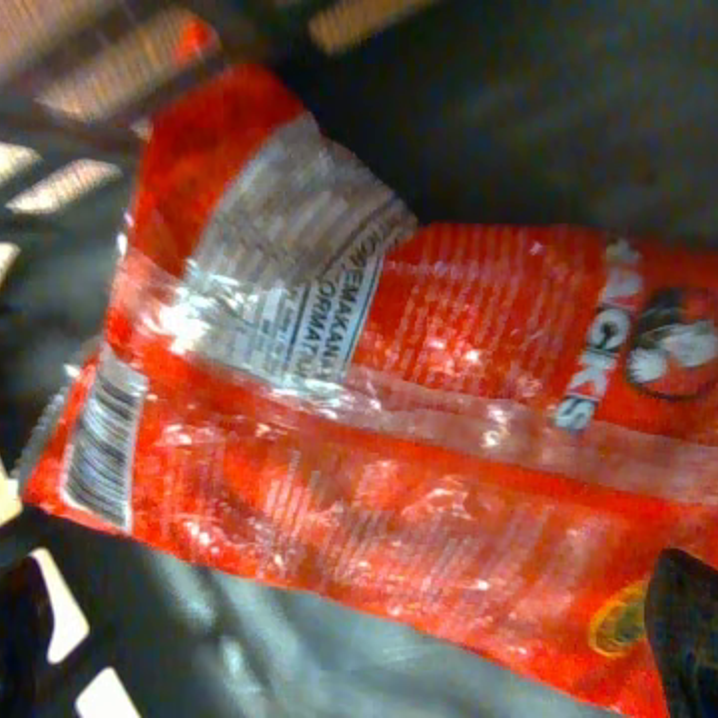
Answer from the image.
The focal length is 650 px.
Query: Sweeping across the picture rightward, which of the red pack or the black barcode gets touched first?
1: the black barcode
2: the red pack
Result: 1
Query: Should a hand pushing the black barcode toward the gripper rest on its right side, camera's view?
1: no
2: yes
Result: 1
